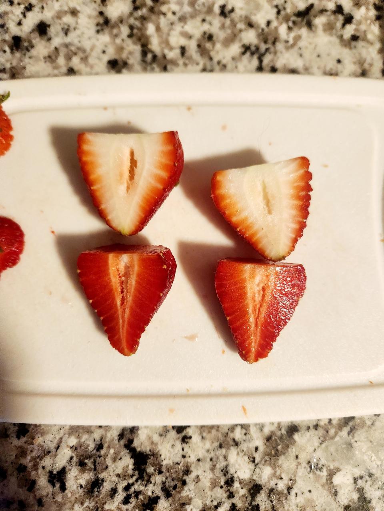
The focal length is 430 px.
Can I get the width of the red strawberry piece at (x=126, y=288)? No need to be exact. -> About 3 cm
